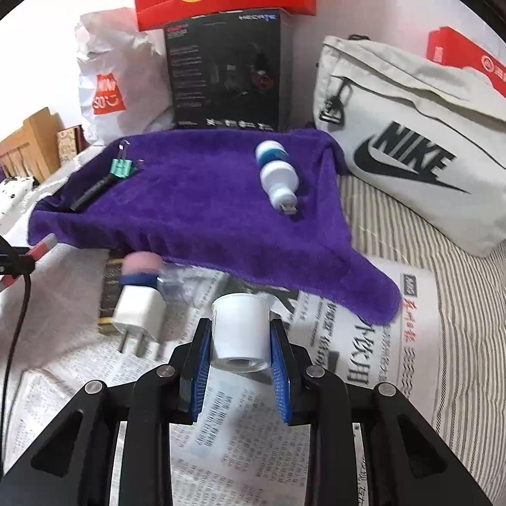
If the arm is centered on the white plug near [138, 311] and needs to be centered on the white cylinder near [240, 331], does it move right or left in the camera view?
right
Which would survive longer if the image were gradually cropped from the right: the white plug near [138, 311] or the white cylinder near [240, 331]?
the white plug
